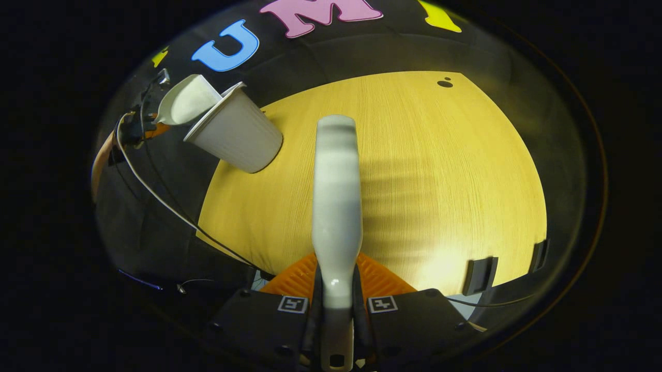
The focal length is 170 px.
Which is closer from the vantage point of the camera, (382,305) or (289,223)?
(382,305)

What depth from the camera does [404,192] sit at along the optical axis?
26.2 cm

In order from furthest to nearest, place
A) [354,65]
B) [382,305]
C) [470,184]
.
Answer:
[354,65], [470,184], [382,305]

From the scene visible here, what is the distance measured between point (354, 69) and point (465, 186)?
0.57 metres

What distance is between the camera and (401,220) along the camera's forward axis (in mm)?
247

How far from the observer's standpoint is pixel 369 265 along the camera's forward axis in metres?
0.11

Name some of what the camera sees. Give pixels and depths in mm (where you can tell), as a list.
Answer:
- trailing white cable (155, 196)
- desk (455, 181): 231 mm

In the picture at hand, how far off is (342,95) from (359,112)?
0.14m

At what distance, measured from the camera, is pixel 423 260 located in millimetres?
205

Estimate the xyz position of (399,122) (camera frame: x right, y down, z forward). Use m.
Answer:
(0.152, -0.173, 0.324)

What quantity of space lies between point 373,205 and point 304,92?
1.945 ft

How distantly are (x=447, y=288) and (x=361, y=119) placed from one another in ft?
1.44

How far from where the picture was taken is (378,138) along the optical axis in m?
0.33

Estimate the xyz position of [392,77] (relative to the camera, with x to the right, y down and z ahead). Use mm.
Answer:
(210, -442, 417)

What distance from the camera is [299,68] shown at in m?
0.44

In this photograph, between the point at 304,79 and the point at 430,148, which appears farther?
the point at 304,79

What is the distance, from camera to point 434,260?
198 millimetres

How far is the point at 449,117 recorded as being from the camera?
280 mm
